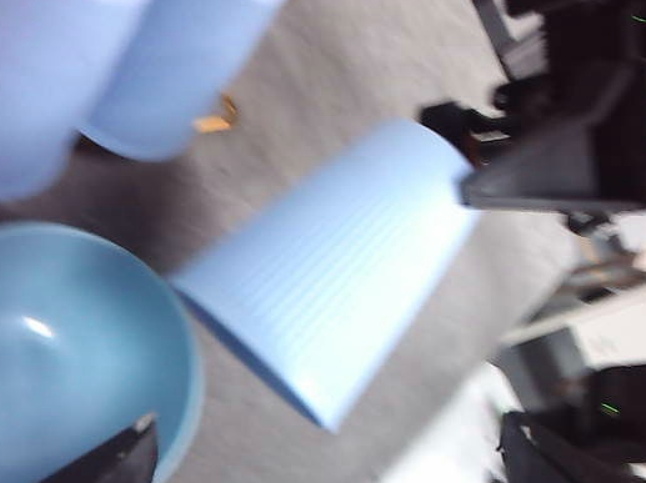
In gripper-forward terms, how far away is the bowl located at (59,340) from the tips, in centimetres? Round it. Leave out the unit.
14
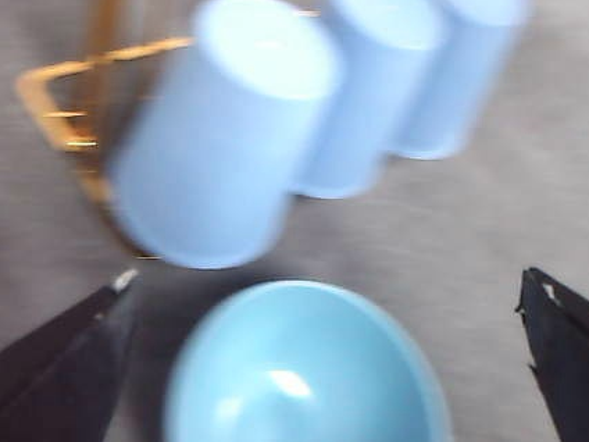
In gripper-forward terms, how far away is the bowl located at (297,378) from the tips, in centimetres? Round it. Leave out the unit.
15
